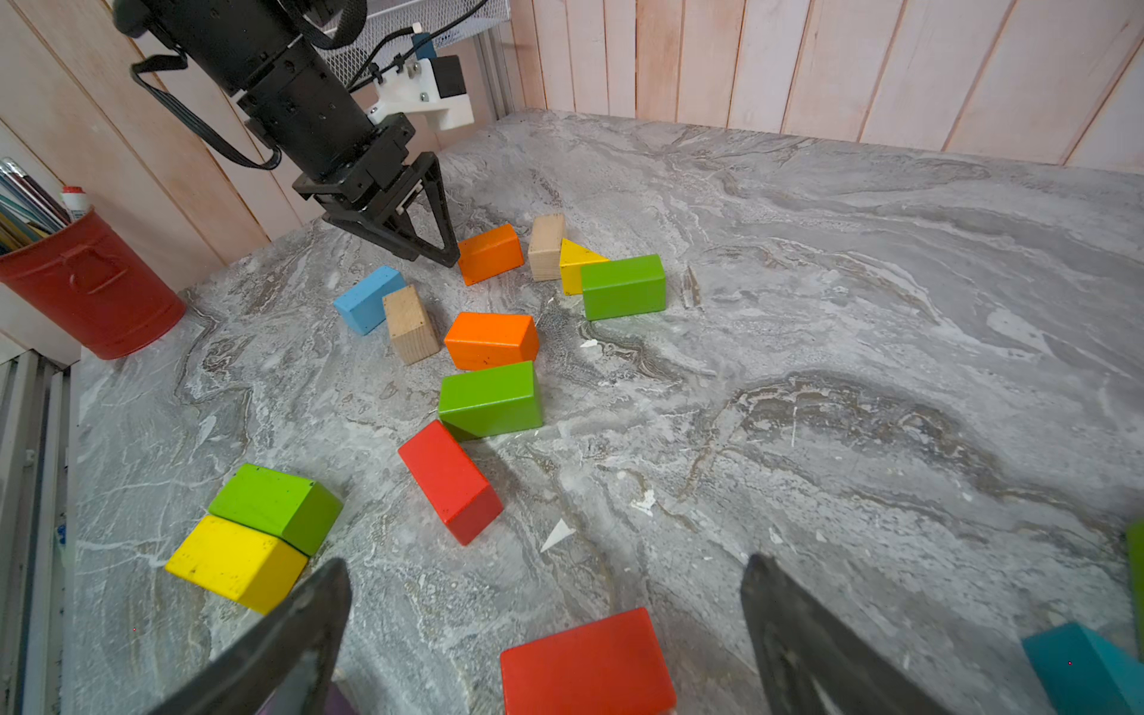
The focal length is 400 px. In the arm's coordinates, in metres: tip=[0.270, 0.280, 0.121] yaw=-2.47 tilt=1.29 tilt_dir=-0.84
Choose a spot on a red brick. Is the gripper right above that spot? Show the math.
Red brick: pixel (588, 662)
Where the gripper would land: (591, 663)
Gap right in the image ~ -0.001 m
Gap up in the image ~ 0.000 m
Image right, in the arm's axes = (cos(yaw), sin(yaw)) = (cos(-2.47), sin(-2.47)) = (-0.783, -0.622)
Image up, in the arm's axes = (-sin(yaw), cos(yaw)) = (0.622, -0.783)
Move = gap right * image right + gap up * image up = -0.001 * (-0.783, -0.622) + 0.000 * (0.622, -0.783) = (0.001, 0.001) m
New position = tip + move = (0.270, 0.280) + (0.001, 0.001) = (0.271, 0.281) m
Length of the move = sqrt(0.001**2 + 0.001**2) = 0.001 m
Lined up (within 0.02 m)? 0.001 < 0.02, so yes
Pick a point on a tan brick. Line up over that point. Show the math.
Tan brick: pixel (409, 323)
Where the gripper would land: (591, 663)
Gap right in the image ~ -0.126 m
Gap up in the image ~ 0.203 m
Image right, in the arm's axes = (cos(yaw), sin(yaw)) = (cos(-2.47), sin(-2.47)) = (-0.783, -0.622)
Image up, in the arm's axes = (-sin(yaw), cos(yaw)) = (0.622, -0.783)
Move = gap right * image right + gap up * image up = -0.126 * (-0.783, -0.622) + 0.203 * (0.622, -0.783) = (0.225, -0.081) m
New position = tip + move = (0.270, 0.280) + (0.225, -0.081) = (0.495, 0.199) m
Length of the move = sqrt(0.225**2 + (-0.081)**2) = 0.239 m
Lined up to begin with (within 0.02 m)? 0.239 >= 0.02, so no
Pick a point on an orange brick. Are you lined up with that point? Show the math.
Orange brick: pixel (490, 251)
Where the gripper would land: (591, 663)
Gap right in the image ~ -0.073 m
Gap up in the image ~ 0.291 m
Image right, in the arm's axes = (cos(yaw), sin(yaw)) = (cos(-2.47), sin(-2.47)) = (-0.783, -0.622)
Image up, in the arm's axes = (-sin(yaw), cos(yaw)) = (0.622, -0.783)
Move = gap right * image right + gap up * image up = -0.073 * (-0.783, -0.622) + 0.291 * (0.622, -0.783) = (0.238, -0.182) m
New position = tip + move = (0.270, 0.280) + (0.238, -0.182) = (0.508, 0.098) m
Length of the move = sqrt(0.238**2 + (-0.182)**2) = 0.300 m
Lined up (within 0.02 m)? 0.300 >= 0.02, so no
